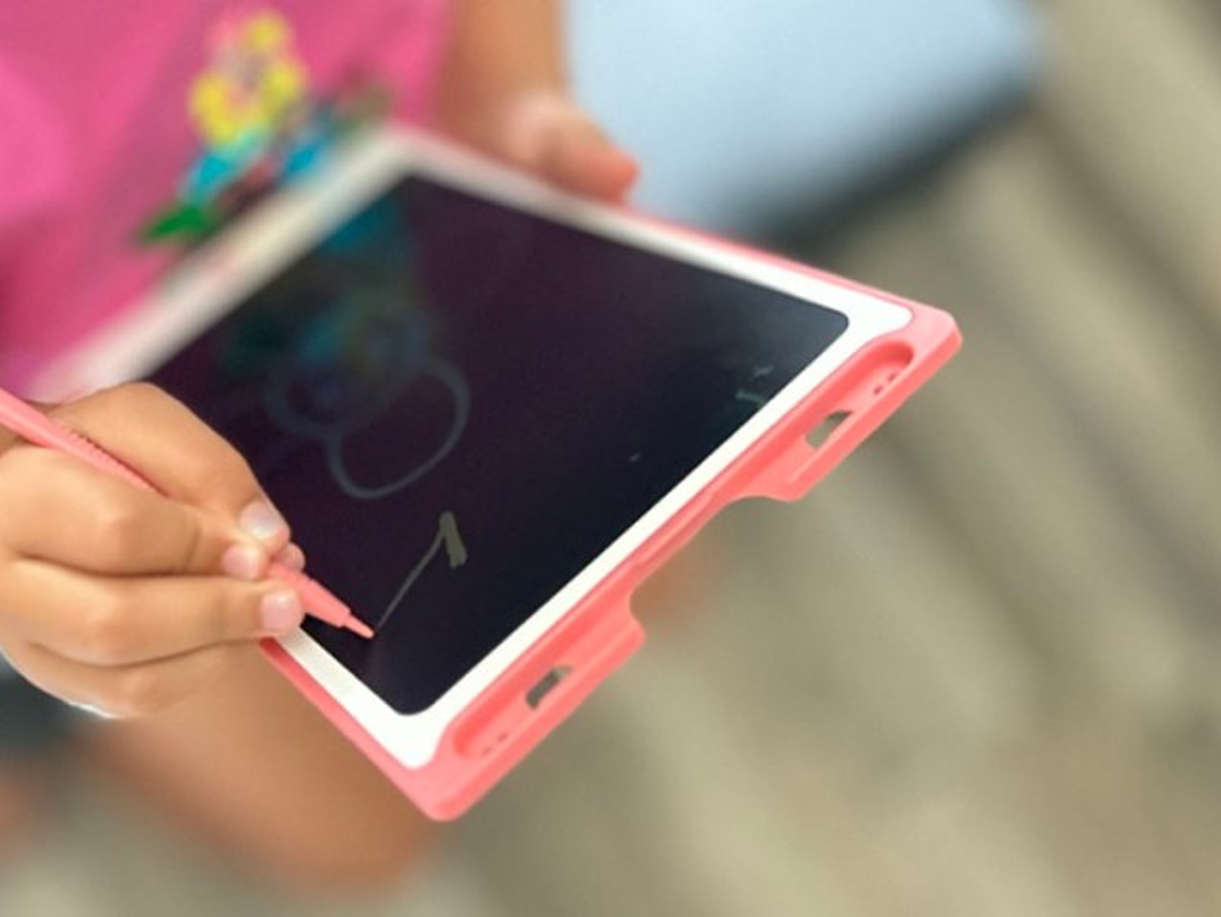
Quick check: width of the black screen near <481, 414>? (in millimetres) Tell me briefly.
The breadth of the black screen near <481, 414> is about 135 mm.
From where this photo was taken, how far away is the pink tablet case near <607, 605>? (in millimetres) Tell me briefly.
The camera is separated from the pink tablet case near <607, 605> by 457 mm.
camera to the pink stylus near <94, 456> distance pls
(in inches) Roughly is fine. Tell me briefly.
The z-distance from the camera to the pink stylus near <94, 456> is 17 in.
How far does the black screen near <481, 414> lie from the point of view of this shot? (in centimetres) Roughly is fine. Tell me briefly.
Seen from the camera, the black screen near <481, 414> lies at a depth of 51 cm.
